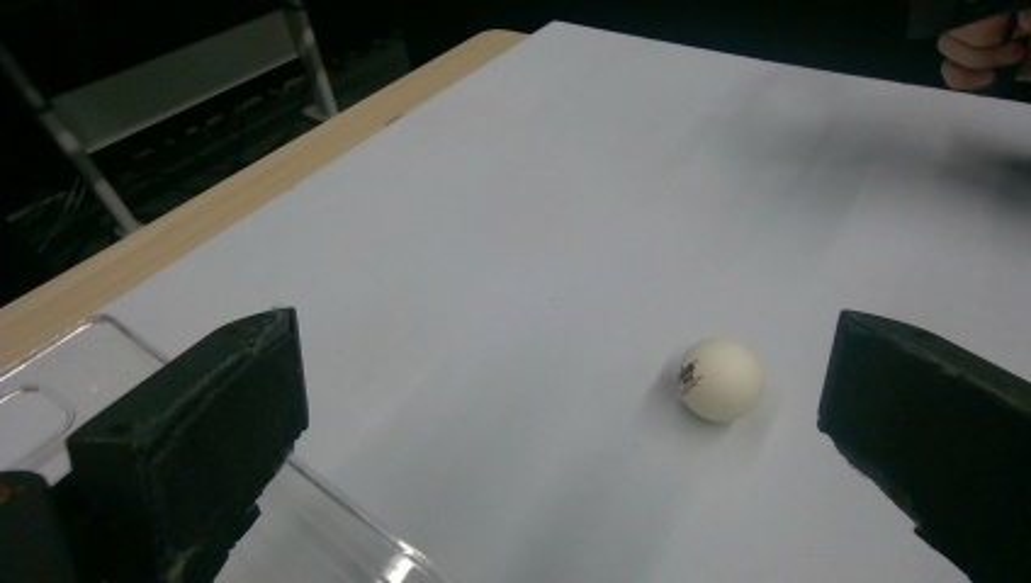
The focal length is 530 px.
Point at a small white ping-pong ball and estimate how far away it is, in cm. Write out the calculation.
Position in the image: (720, 382)
Endpoints: (683, 371), (763, 391)
Size in pixels = sqrt((763 - 683)^2 + (391 - 371)^2) = 82 px
True size: about 3.6 cm
Distance from the camera = focal length * true size / size in pixels = 530 * 3.6 / 82 = 23.3 cm
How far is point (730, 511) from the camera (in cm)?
23.4
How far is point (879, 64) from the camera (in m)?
0.565
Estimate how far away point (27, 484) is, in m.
0.046
